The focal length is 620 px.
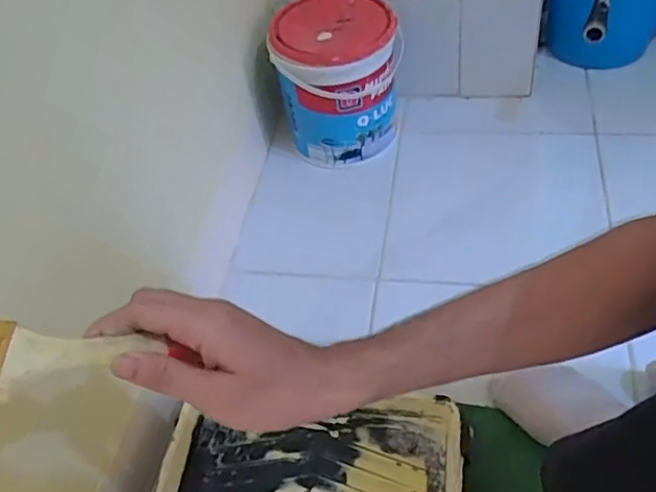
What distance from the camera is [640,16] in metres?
0.982

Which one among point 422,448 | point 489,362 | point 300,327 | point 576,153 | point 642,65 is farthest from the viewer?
point 642,65

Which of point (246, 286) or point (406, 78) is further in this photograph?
point (406, 78)

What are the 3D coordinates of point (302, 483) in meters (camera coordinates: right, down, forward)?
(-0.024, 0.231, 0.608)

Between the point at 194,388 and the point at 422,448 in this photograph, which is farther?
the point at 422,448

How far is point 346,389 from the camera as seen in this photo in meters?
0.368

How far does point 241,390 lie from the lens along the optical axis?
0.354 meters

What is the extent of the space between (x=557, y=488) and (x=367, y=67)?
1.874ft

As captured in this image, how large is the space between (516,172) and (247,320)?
652mm

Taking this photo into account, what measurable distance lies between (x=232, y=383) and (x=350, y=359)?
0.072m

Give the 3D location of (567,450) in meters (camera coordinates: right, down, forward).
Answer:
(0.175, 0.149, 0.448)

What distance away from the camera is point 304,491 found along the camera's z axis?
23.78 inches

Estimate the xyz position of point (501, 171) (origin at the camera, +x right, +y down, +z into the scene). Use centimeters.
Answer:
(25.9, -11.1, 91.6)

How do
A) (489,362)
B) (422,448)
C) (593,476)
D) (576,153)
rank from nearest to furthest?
(489,362), (593,476), (422,448), (576,153)

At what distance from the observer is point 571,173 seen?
89.7 centimetres

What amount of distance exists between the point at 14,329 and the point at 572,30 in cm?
98.0

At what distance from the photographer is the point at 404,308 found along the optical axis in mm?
801

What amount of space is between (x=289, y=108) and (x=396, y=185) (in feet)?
0.641

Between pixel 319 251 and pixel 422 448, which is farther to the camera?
pixel 319 251

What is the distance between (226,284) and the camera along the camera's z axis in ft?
2.713

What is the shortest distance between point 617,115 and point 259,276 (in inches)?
23.48

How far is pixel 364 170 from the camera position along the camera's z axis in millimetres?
943

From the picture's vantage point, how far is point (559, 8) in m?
1.000
